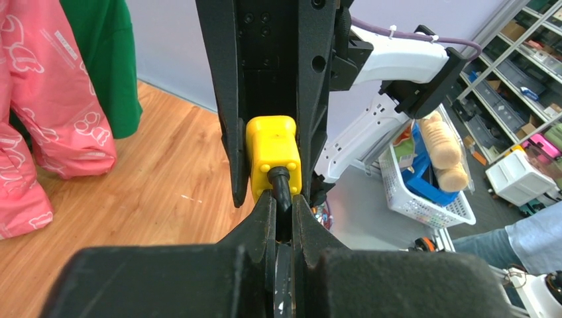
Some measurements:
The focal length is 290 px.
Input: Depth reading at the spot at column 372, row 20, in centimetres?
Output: Around 66.1 centimeters.
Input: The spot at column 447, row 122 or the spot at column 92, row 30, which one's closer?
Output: The spot at column 92, row 30 is in front.
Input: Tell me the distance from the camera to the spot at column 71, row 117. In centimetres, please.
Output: About 37.7 centimeters.
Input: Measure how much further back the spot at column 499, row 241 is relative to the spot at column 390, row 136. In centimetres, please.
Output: 27.3 centimeters, approximately.
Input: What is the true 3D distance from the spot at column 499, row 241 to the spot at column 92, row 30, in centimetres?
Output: I get 142.9 centimeters.
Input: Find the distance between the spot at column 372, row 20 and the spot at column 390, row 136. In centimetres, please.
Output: 33.7 centimeters or so.
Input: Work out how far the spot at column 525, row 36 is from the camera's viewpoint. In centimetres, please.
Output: It's roughly 368.3 centimeters from the lens.
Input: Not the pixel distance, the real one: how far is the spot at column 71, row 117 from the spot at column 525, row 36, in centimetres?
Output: roughly 499.5 centimeters
